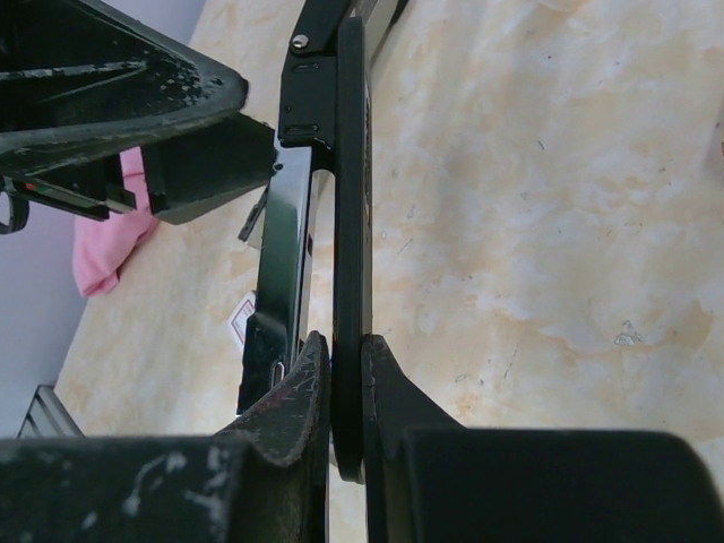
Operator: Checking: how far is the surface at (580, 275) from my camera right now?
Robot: 9.5 inches, roughly.
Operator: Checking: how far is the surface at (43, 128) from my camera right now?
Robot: 6.2 inches, roughly.
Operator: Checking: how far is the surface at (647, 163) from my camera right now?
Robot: 9.3 inches, roughly.
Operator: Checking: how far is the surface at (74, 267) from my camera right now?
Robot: 24.0 inches, roughly.
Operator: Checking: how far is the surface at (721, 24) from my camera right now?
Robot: 9.1 inches, roughly.
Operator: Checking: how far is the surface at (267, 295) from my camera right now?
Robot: 6.1 inches, roughly.
